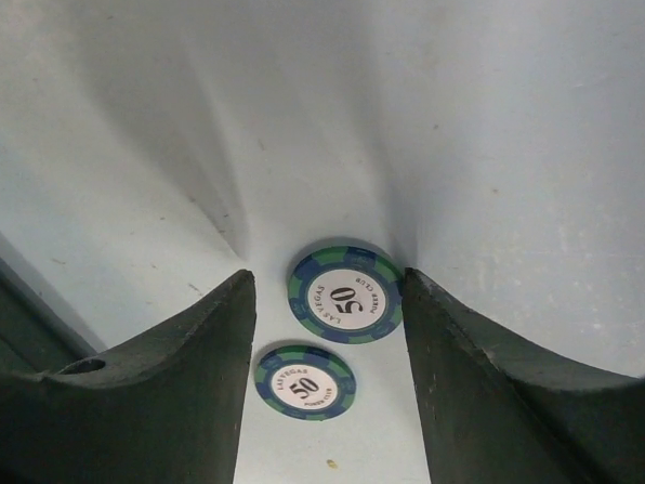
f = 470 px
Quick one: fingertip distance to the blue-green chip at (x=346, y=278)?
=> 6 mm.
